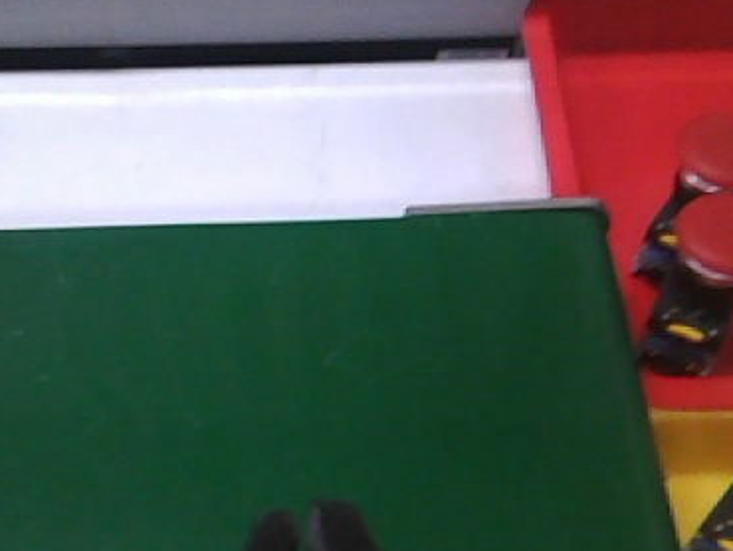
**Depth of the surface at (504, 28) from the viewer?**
roughly 53.8 centimetres

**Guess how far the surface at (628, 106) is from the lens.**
roughly 51.9 centimetres

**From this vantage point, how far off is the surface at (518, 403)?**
roughly 33.3 centimetres

